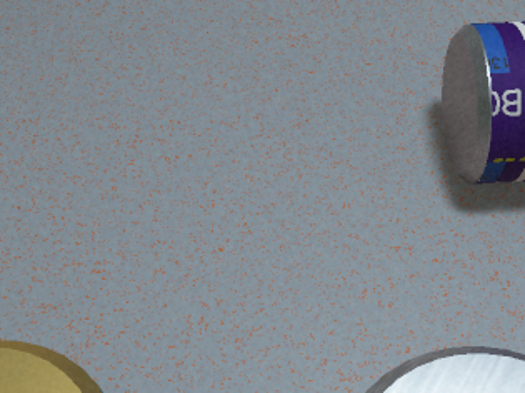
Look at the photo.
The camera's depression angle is 51 deg.
